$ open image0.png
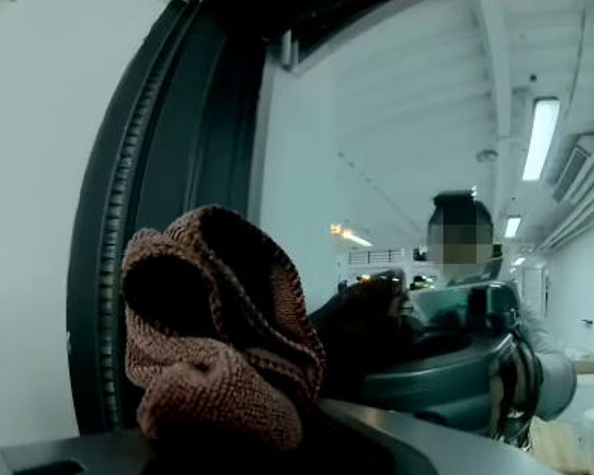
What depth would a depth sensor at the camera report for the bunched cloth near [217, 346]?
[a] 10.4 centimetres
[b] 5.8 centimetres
b

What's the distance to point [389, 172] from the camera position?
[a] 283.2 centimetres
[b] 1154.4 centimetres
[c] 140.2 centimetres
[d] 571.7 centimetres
a

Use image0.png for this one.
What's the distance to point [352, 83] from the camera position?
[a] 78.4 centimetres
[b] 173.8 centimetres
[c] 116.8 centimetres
b

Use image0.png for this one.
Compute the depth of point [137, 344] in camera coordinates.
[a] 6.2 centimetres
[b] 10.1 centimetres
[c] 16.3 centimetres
a

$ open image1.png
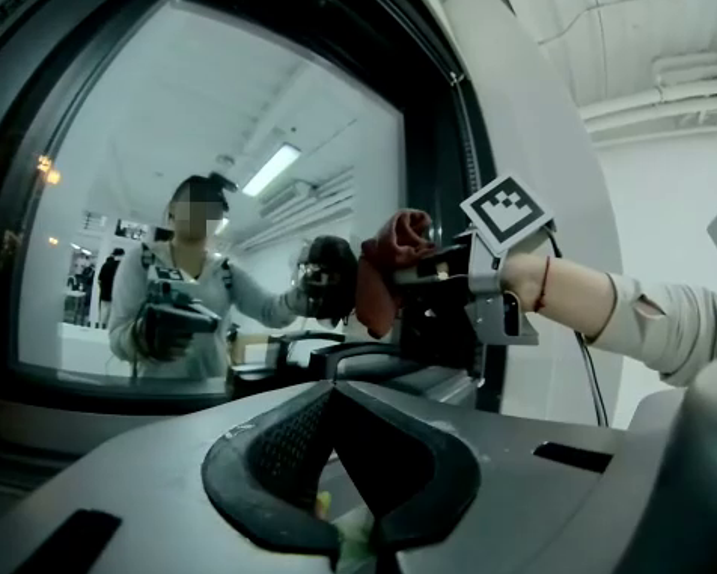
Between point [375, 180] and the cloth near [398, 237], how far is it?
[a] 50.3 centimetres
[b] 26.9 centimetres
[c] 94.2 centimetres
a

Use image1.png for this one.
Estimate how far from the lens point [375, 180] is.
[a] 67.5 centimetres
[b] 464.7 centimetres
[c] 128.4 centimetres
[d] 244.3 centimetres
a

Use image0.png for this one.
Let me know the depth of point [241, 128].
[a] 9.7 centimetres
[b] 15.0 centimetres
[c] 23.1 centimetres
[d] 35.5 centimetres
d

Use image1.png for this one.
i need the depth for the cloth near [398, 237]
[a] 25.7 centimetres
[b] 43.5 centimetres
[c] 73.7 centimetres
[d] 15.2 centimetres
a

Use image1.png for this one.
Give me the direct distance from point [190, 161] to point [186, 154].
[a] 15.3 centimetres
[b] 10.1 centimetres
a

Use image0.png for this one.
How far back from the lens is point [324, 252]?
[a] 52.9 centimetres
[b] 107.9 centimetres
a

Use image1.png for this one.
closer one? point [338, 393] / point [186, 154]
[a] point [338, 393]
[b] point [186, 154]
a

